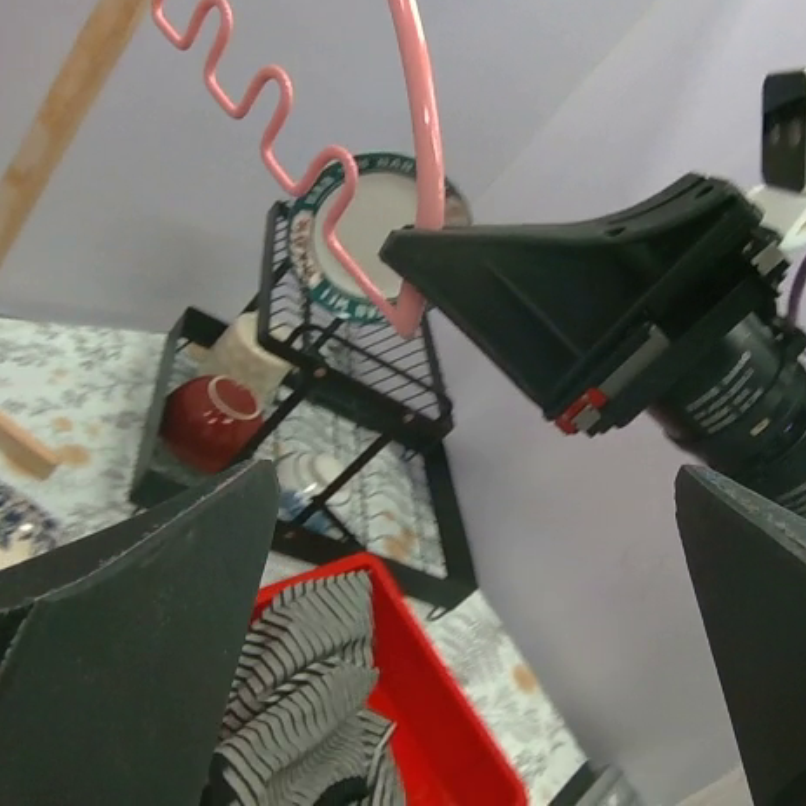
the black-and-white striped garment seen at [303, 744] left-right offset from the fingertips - left 126 mm
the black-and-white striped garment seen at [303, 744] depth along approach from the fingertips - 36 mm
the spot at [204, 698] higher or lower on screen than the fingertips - lower
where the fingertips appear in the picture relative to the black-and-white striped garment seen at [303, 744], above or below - above
